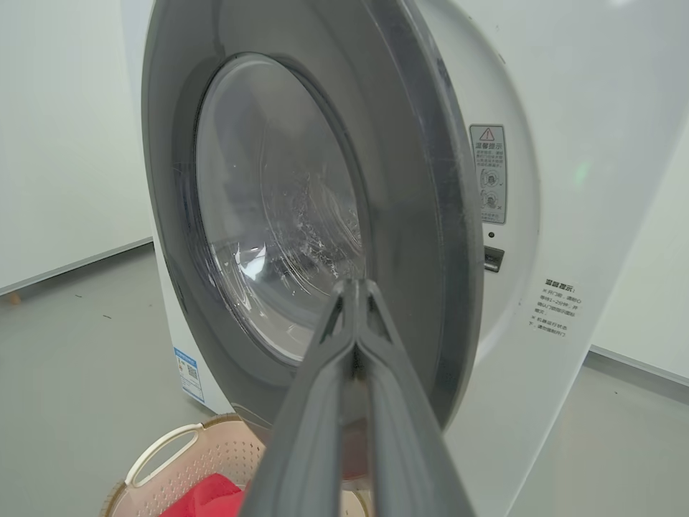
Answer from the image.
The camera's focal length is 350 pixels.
Say whether point x=531, y=495 sits closer to the lens than point x=503, y=394 does.
Options: Yes | No
=> No
Could you check which is nearer to the camera, point x=118, y=407 or point x=649, y=329?
Options: point x=649, y=329 | point x=118, y=407
=> point x=118, y=407
Which one is farther, camera-wise: point x=567, y=159 or point x=502, y=460?
Options: point x=502, y=460 | point x=567, y=159
=> point x=502, y=460
